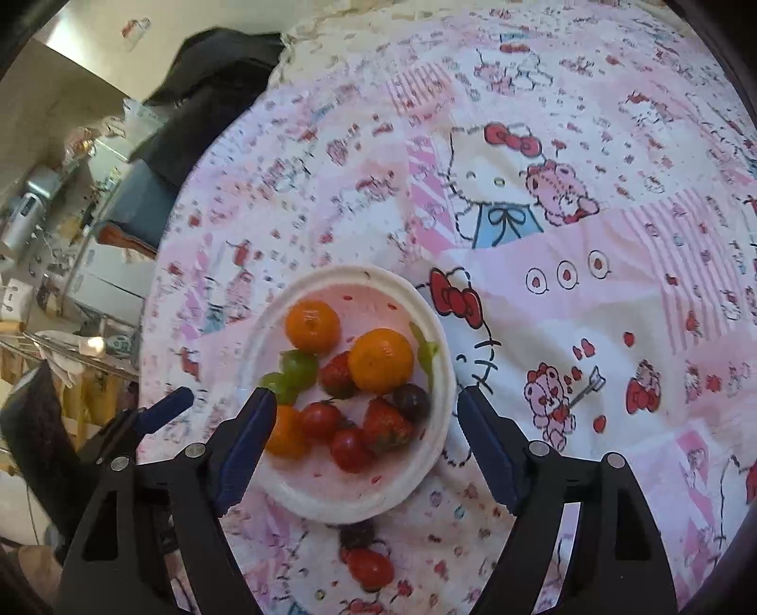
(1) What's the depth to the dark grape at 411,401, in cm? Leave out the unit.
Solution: 16.8
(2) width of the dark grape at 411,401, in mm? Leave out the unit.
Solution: 24
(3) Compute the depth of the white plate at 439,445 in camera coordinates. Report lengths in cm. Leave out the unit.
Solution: 15.0
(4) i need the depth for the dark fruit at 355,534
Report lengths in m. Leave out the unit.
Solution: 0.161
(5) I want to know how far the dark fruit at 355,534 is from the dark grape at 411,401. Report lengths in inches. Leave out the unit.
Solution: 4.2
